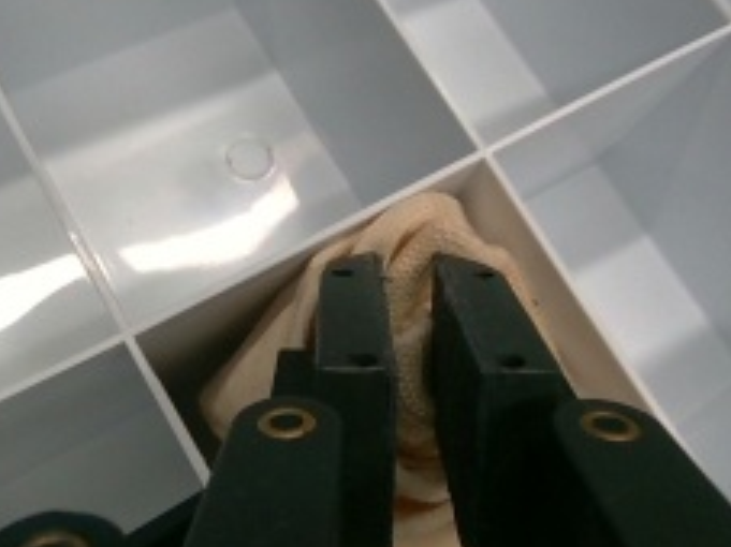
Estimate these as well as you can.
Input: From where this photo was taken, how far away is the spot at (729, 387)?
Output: 6.7 inches
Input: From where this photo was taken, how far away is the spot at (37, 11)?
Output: 5.5 inches
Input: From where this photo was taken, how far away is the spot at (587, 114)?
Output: 5.0 inches
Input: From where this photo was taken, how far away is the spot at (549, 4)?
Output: 6.7 inches
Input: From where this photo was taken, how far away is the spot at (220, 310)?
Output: 3.9 inches
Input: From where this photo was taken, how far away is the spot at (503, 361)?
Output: 2.9 inches
